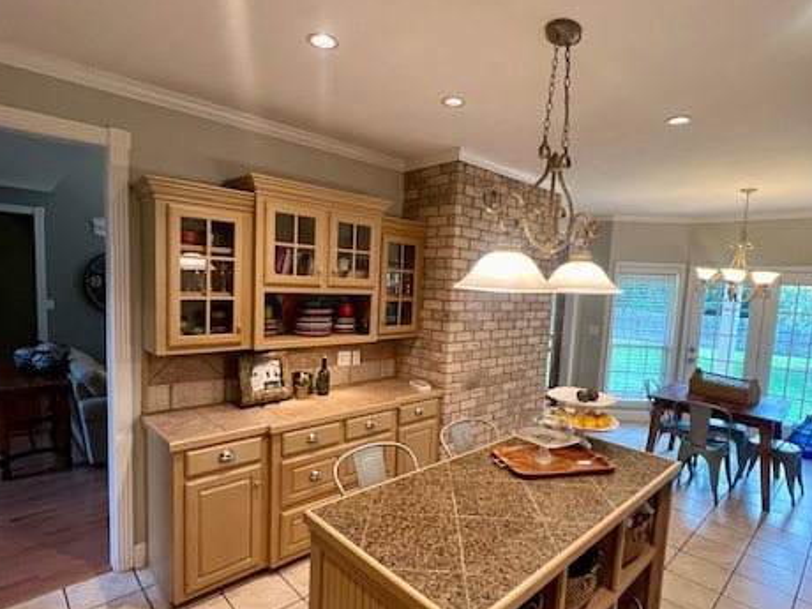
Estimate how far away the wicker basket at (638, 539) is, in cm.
216.0
